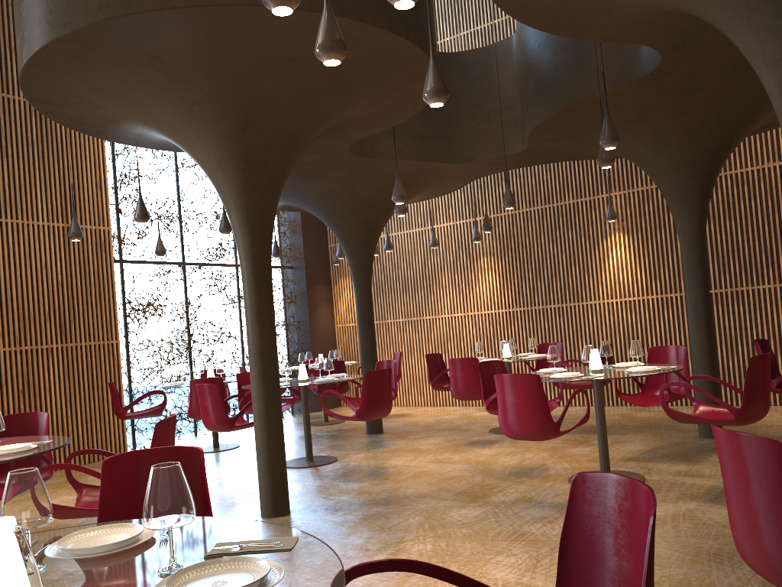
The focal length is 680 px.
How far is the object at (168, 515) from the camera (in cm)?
189.2
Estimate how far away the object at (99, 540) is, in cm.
219.2
